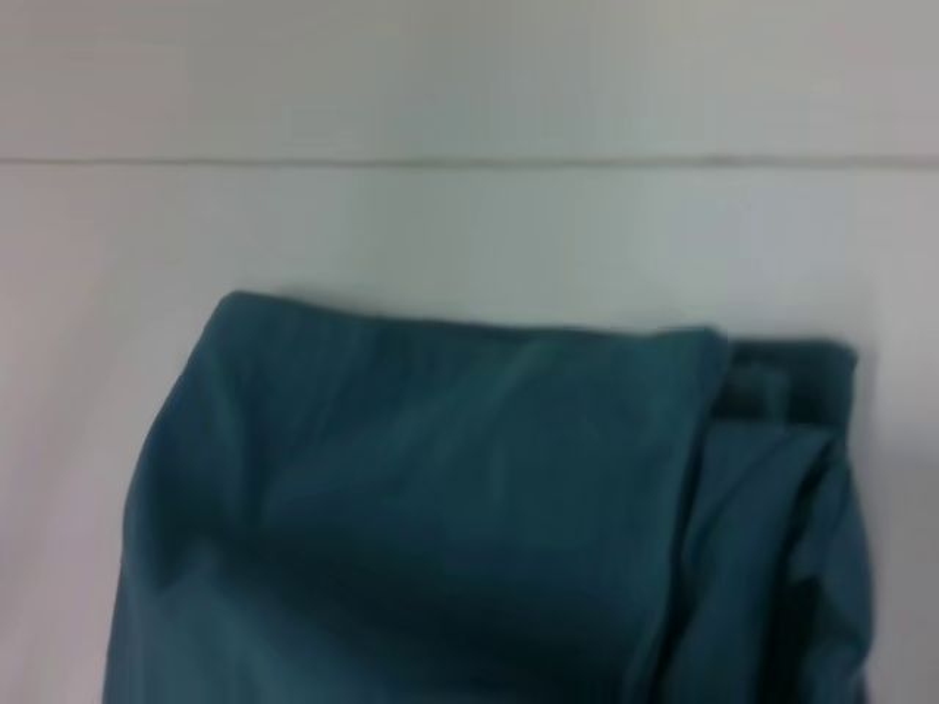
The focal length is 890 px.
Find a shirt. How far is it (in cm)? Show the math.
Pixel: (470, 514)
Edges: (128, 497), (857, 497)
Size in pixels = 857 − 128 = 729 px
Real size ≈ 28.4 cm
Depth = focal length × real size ÷ size in pixels = 890 × 28.4 ÷ 729 = 34.7 cm
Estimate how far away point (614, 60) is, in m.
0.407
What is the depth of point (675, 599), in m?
0.296
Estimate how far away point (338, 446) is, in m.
0.373
